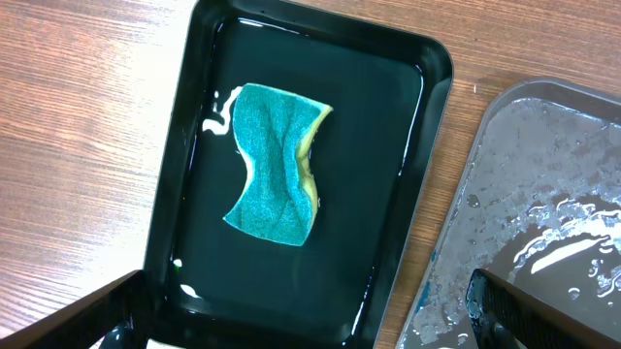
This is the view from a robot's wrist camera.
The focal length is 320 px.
1. From the viewpoint of this shot, is the spot at pixel <375, 153> under 600 mm away?
yep
2. camera to the spot at pixel <367, 14> distance pls
253 mm
3. I'd like to know the distance between the spot at pixel <367, 14> and the spot at pixel <441, 135>.
116 mm
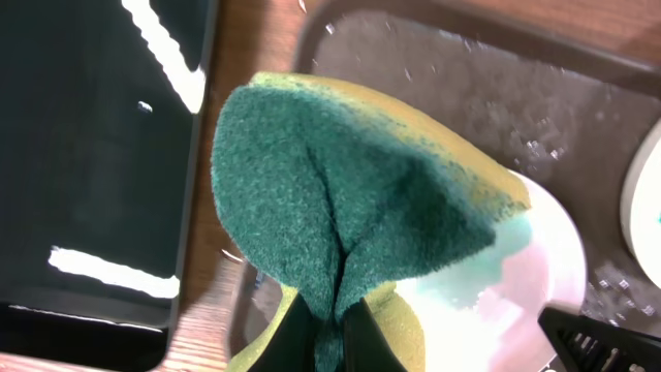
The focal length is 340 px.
4. From the viewpoint of this shot, is the spot at pixel <568, 49> under 370 mm away?
yep
5. camera to the spot at pixel <335, 322> distance pls
78 mm
6. I'd like to know the distance between the spot at pixel <335, 322> and the spot at pixel <188, 21>.
208 mm
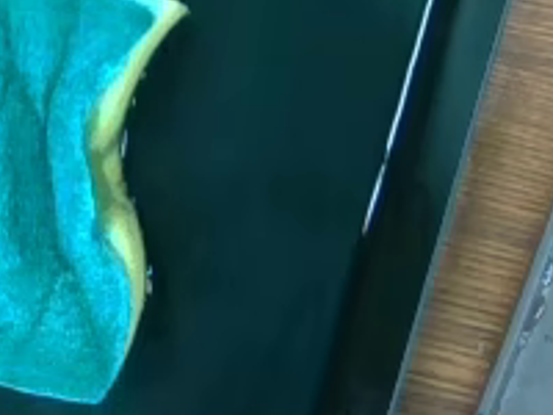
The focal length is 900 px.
7. From the viewpoint of this shot, is the spot at pixel <446, 73> under 400 mm away?
yep
8. camera to the spot at pixel <167, 181> distance pls
263 mm
9. I'd like to know the distance between the spot at pixel <167, 181> and the spot at pixel <26, 145>.
50 mm
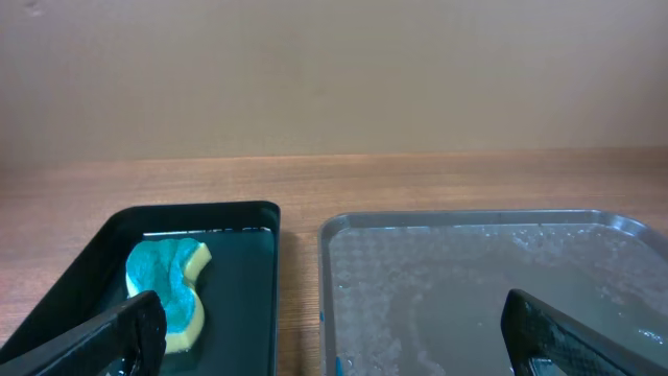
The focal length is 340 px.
10. From the viewpoint of this shot, is the spot at pixel <304, 343> under 600 mm away?
yep
11. camera to the spot at pixel <102, 221> distance pls
428 mm
12. I'd like to know the distance between the spot at pixel <294, 273> and the spot at pixel <384, 247>.
108 mm
